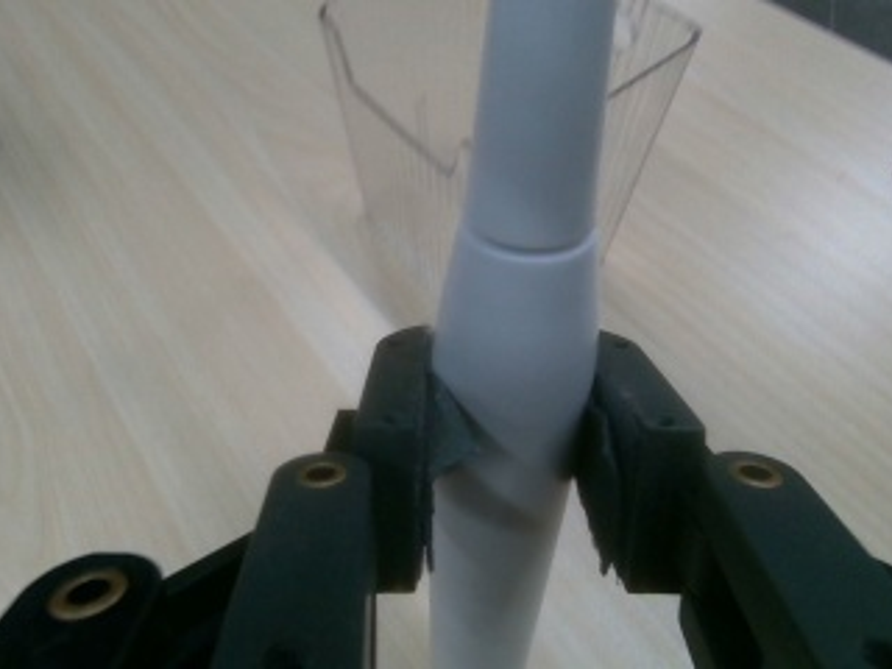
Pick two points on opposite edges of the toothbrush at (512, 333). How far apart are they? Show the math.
Physical size ≈ 2.2 cm
Edge pixels: (437, 330), (595, 337)
Apparent size = √((595 - 437)² + (337 - 330)²) = 158 px
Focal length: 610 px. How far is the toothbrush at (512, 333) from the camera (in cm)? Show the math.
Depth = focal length × physical size / apparent size = 610 × 2.2 / 158 = 8.5 cm
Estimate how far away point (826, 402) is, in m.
0.254
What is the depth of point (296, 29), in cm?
41.1
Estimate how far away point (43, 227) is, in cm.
31.2
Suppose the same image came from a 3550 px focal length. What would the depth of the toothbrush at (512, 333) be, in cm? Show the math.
Depth = focal length × physical size / apparent size = 3550 × 2.2 / 158 = 49.4 cm
